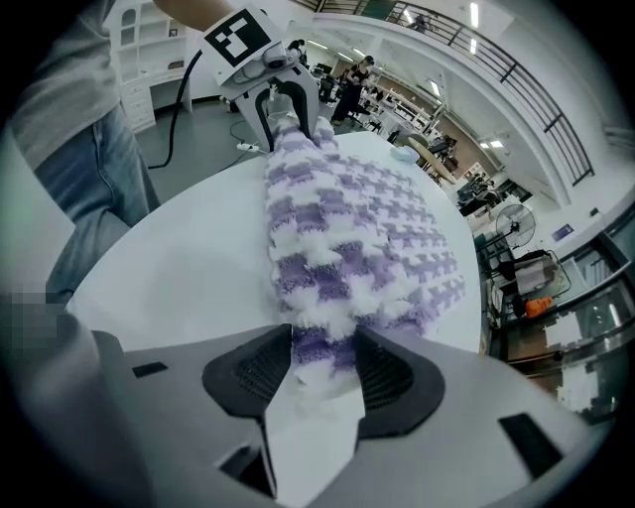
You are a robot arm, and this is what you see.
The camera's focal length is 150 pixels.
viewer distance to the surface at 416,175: 42 centimeters
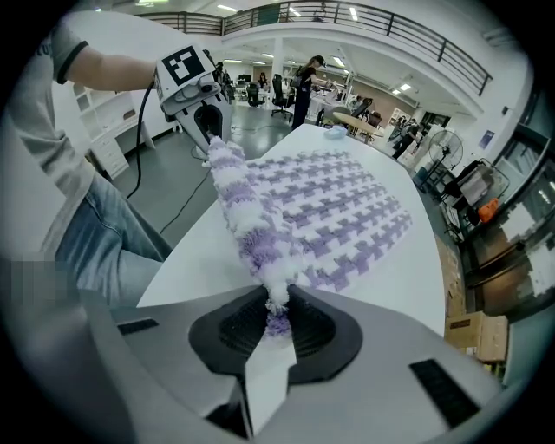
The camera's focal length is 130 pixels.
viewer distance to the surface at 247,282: 20 centimeters
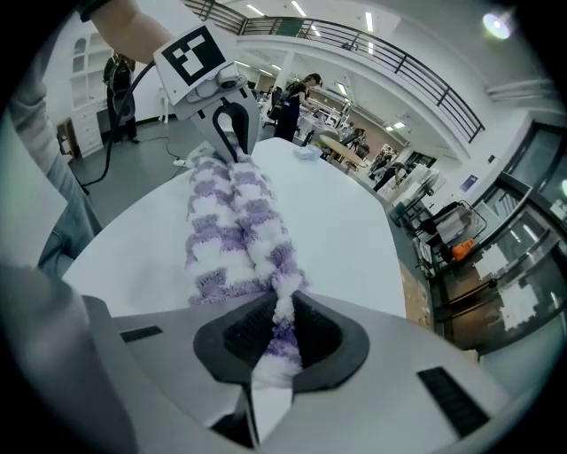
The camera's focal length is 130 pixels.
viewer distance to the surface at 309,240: 25 centimeters
